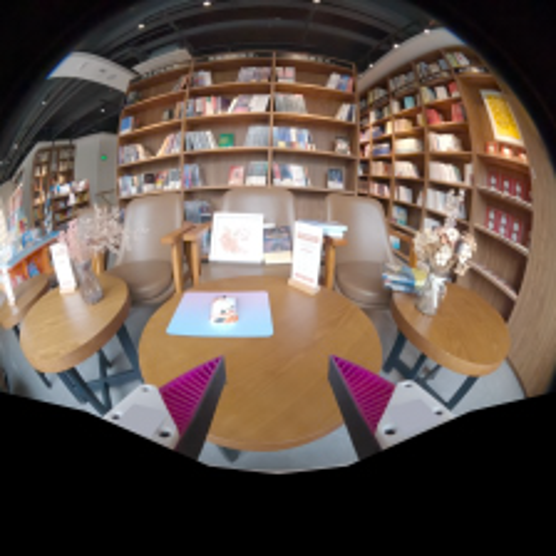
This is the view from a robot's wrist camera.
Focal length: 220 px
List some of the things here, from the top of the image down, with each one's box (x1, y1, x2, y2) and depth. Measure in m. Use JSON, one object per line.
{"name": "book", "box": [218, 134, 233, 149], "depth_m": 1.846}
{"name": "book", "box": [228, 166, 246, 186], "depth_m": 2.058}
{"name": "book", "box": [328, 169, 345, 189], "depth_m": 2.023}
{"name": "brown leather chair", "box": [201, 186, 295, 280], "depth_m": 1.234}
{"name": "brown leather chair", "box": [107, 194, 184, 305], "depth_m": 1.067}
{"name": "brown leather chair", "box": [325, 194, 410, 308], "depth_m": 1.222}
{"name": "framed picture", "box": [208, 211, 263, 263], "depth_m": 1.172}
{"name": "white sign stand", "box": [288, 221, 323, 295], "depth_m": 0.651}
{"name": "book", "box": [263, 226, 293, 263], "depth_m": 1.181}
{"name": "glass vase", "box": [415, 273, 447, 315], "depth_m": 0.541}
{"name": "round wooden side table", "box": [139, 276, 382, 452], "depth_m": 0.344}
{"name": "blue pink mouse pad", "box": [166, 290, 273, 338], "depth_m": 0.536}

